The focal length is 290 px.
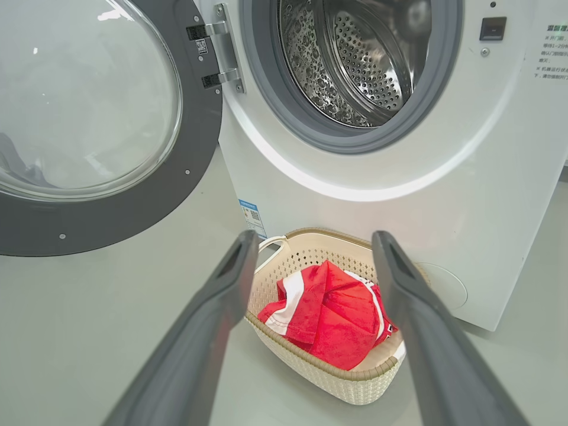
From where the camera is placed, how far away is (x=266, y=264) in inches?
21.77

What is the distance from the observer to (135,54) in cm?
38.5

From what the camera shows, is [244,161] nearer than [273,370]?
No

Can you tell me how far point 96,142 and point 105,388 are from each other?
0.465 metres

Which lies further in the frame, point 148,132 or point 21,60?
point 148,132

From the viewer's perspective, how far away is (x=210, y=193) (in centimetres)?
115.3

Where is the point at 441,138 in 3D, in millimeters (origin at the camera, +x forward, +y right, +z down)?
(375, 208, -98)

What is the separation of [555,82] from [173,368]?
0.388 metres

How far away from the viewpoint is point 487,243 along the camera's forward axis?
38.5 centimetres

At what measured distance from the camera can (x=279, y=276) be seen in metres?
0.569

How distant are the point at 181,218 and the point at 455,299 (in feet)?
2.897

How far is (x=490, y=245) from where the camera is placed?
0.385 metres

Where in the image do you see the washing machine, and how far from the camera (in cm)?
(457, 178), 36.9 cm

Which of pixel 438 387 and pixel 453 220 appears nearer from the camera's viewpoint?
pixel 438 387

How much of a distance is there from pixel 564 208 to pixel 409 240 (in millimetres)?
597

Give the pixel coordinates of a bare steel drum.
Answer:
(357,58)

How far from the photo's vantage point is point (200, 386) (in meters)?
0.062

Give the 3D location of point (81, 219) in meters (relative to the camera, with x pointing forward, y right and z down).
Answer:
(0.439, -0.297, 0.011)

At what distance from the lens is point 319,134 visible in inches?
19.46
